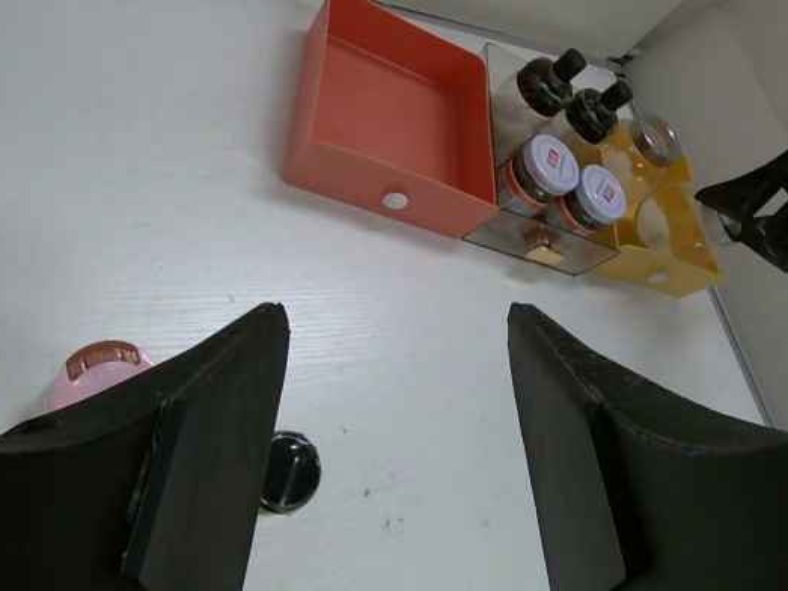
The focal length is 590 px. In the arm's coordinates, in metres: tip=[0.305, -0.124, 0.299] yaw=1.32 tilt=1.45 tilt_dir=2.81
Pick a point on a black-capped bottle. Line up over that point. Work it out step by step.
Black-capped bottle: pixel (294, 471)
Where the gripper would land: (169, 482)
Error right in the image ~ 0.043 m
Error up in the image ~ -0.004 m
Image right, in the arm's axes = (cos(yaw), sin(yaw)) = (cos(1.32), sin(1.32)) = (0.248, 0.969)
Image up, in the arm's axes = (-sin(yaw), cos(yaw)) = (-0.969, 0.248)
Move = error right * image right + error up * image up = 0.043 * (0.248, 0.969) + (-0.004) * (-0.969, 0.248) = (0.015, 0.041) m
Target = tip + move = (0.305, -0.124) + (0.015, 0.041) = (0.320, -0.083) m
Distance to move = sqrt(0.015**2 + 0.041**2) = 0.044 m
Already lined up (within 0.02 m)? 0.044 >= 0.02, so no
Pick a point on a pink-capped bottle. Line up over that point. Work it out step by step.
Pink-capped bottle: pixel (97, 368)
Where the gripper would land: (169, 482)
Error right in the image ~ -0.059 m
Error up in the image ~ 0.030 m
Image right, in the arm's axes = (cos(yaw), sin(yaw)) = (cos(1.32), sin(1.32)) = (0.248, 0.969)
Image up, in the arm's axes = (-sin(yaw), cos(yaw)) = (-0.969, 0.248)
Move = error right * image right + error up * image up = -0.059 * (0.248, 0.969) + 0.030 * (-0.969, 0.248) = (-0.044, -0.050) m
Target = tip + move = (0.305, -0.124) + (-0.044, -0.050) = (0.261, -0.174) m
Distance to move = sqrt((-0.044)**2 + (-0.050)**2) = 0.067 m
Already lined up (within 0.02 m)? 0.067 >= 0.02, so no
